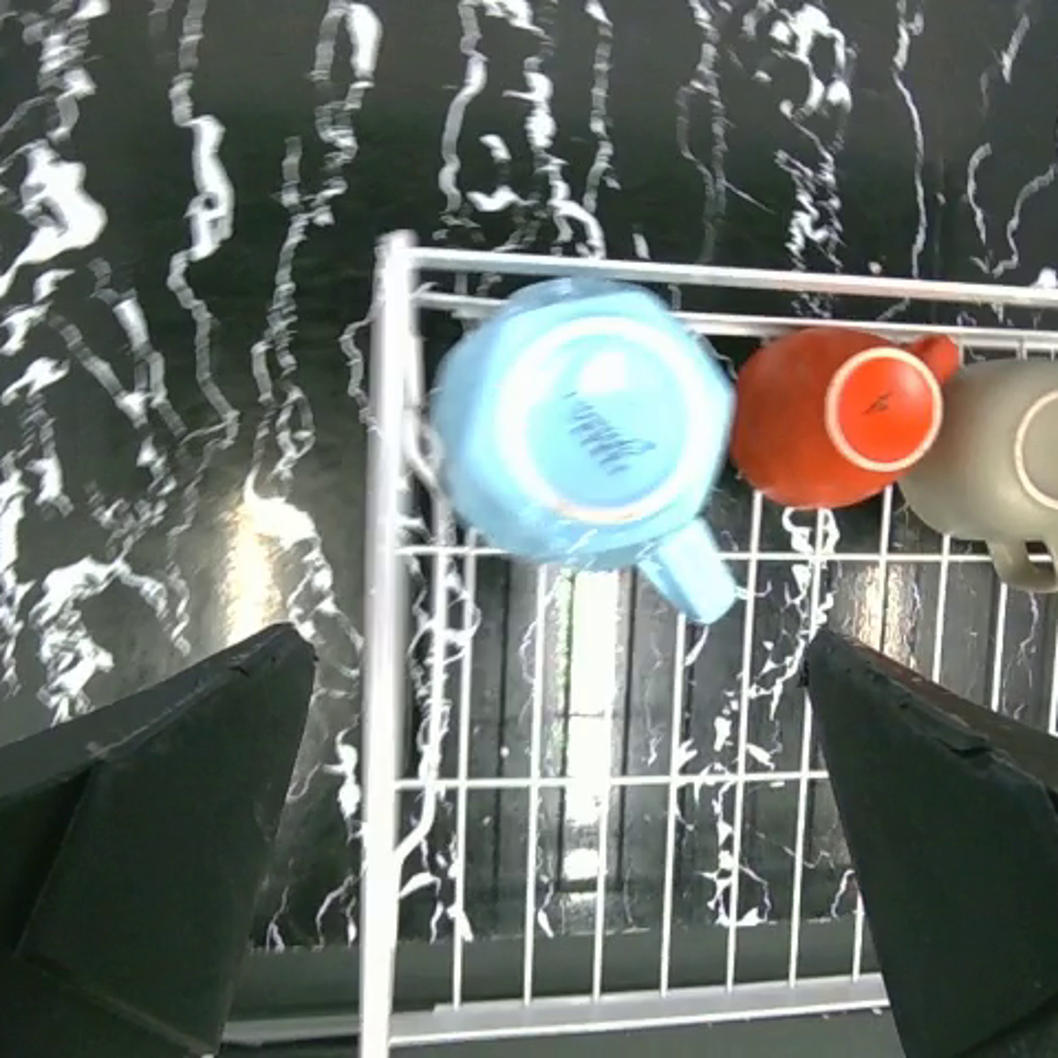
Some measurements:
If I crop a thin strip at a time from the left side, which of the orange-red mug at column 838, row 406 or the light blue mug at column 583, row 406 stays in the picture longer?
the orange-red mug

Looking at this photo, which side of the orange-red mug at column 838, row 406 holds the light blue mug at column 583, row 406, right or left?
left

